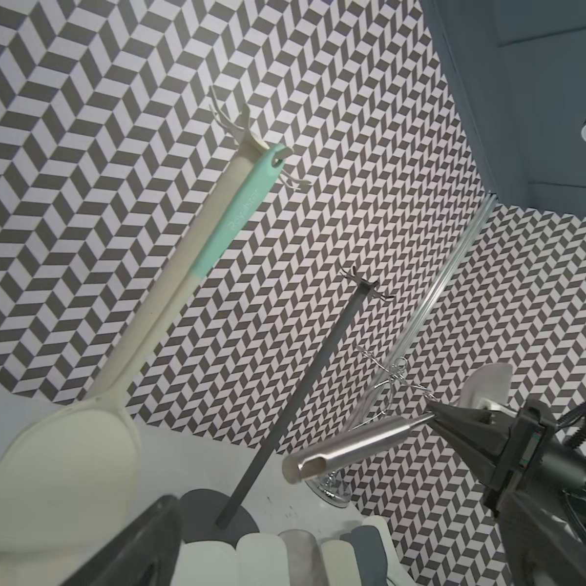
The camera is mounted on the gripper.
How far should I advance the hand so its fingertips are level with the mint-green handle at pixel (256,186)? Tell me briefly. The approach-axis offset between the TCP and the mint-green handle at pixel (256,186) is 20.5 cm.
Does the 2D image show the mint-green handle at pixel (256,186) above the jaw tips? Yes.
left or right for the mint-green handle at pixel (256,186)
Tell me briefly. In this image, the mint-green handle at pixel (256,186) sits on the gripper's left.
